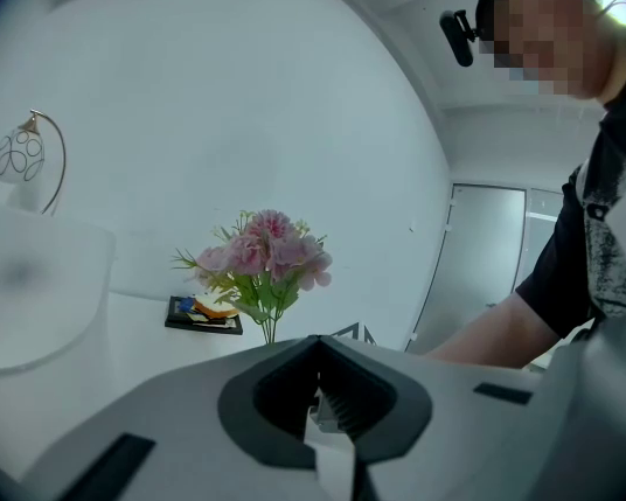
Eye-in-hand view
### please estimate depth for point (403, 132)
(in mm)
993 millimeters

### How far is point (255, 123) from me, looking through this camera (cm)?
49.2 centimeters

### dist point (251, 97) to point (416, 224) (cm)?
136.8 centimeters

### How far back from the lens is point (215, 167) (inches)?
18.2 inches

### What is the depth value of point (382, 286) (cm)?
114.1 centimeters

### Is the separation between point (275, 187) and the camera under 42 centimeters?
no

